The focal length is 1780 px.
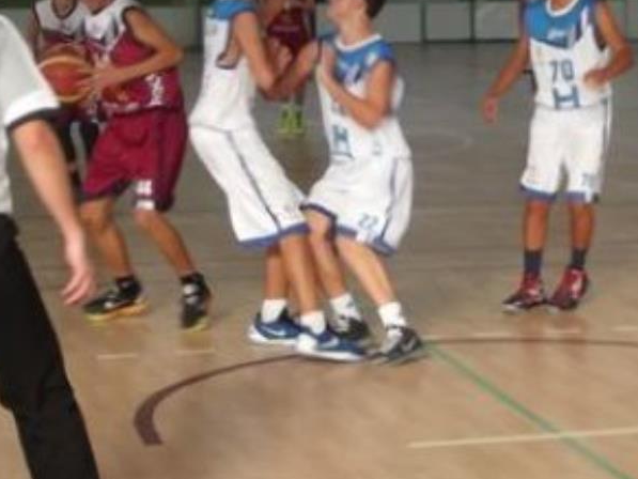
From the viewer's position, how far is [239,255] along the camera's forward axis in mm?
10214

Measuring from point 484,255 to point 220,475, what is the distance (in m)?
4.48

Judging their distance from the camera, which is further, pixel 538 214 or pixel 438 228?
pixel 438 228

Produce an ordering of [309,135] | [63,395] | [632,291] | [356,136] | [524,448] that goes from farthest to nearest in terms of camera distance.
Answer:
[309,135], [632,291], [356,136], [524,448], [63,395]

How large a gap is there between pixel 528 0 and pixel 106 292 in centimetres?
251

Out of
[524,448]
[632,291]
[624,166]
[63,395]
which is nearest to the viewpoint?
[63,395]

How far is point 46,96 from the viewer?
4.40m

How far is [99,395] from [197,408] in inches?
17.3

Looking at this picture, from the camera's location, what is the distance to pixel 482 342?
774 centimetres

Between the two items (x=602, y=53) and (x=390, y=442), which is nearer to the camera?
(x=390, y=442)

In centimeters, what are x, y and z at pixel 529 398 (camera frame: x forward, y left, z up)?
(671, -79, -60)

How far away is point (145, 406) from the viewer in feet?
22.0

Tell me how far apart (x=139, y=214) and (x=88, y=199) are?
32cm

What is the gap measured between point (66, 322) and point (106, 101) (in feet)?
3.41

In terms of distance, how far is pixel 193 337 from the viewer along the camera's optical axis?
313 inches

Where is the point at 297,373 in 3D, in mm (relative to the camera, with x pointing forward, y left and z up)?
(7205, 84, -536)

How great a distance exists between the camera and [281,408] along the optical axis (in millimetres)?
6648

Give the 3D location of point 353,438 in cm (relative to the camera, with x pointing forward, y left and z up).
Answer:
(619, -12, -68)

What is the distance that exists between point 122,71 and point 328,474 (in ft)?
8.76

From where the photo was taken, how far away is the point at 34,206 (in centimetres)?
1233

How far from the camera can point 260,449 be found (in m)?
6.09

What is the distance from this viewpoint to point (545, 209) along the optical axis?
8224 mm
